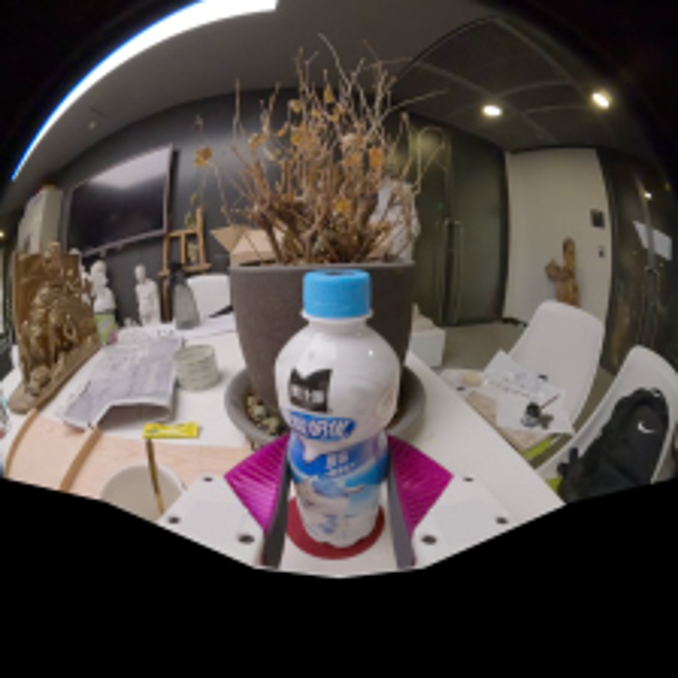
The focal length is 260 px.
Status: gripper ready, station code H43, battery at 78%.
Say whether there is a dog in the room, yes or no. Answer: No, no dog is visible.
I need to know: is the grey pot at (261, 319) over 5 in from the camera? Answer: Yes.
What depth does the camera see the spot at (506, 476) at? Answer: 8.7 in.
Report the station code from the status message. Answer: The station code is H43.
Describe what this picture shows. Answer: A gripper with magenta fingers is at a bottle with a blue cap on a cluttered white table, with a large potted dry plant behind it and white chairs to the right.
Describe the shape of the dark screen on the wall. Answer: The dark screen on the wall is a flat rectangle.
